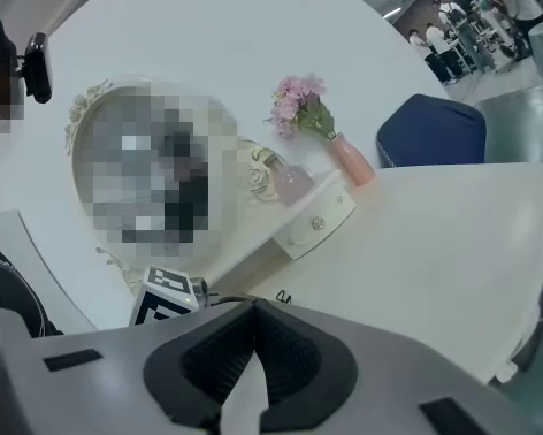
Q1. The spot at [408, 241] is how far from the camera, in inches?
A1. 7.2

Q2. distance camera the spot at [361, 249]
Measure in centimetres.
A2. 24.0

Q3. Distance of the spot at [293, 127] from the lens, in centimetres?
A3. 28.3

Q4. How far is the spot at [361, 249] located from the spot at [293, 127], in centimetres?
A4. 22.5

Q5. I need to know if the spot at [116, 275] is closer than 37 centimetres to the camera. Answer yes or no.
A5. no

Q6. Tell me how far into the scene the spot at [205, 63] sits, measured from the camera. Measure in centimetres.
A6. 35.9

